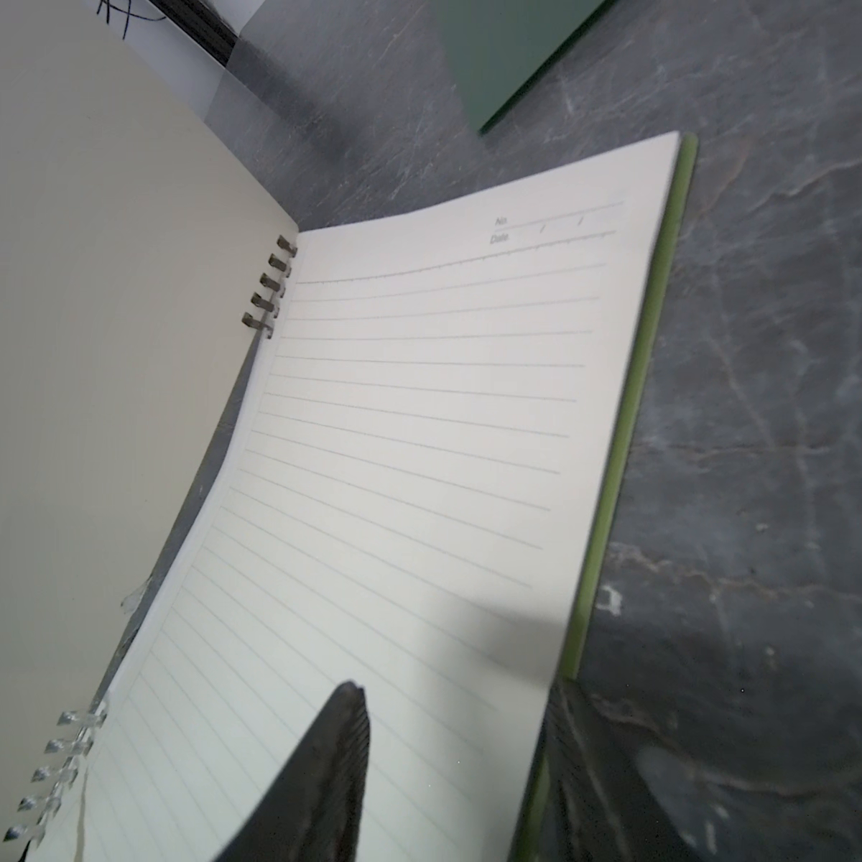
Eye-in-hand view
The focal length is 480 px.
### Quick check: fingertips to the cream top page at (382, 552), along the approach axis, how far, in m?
0.049 m

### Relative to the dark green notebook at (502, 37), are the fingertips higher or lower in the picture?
Lower

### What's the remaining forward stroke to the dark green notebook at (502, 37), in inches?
6.7 in

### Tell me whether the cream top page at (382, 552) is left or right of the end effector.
Left

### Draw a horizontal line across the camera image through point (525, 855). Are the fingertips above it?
Yes

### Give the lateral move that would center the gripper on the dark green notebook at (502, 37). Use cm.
1.5 cm right

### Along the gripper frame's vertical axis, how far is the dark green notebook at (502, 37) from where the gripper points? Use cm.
13.2 cm up

